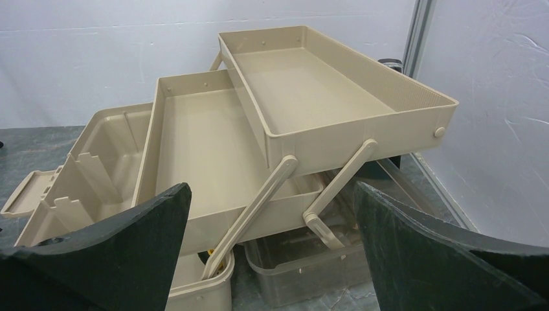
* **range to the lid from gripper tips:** 0.39 metres
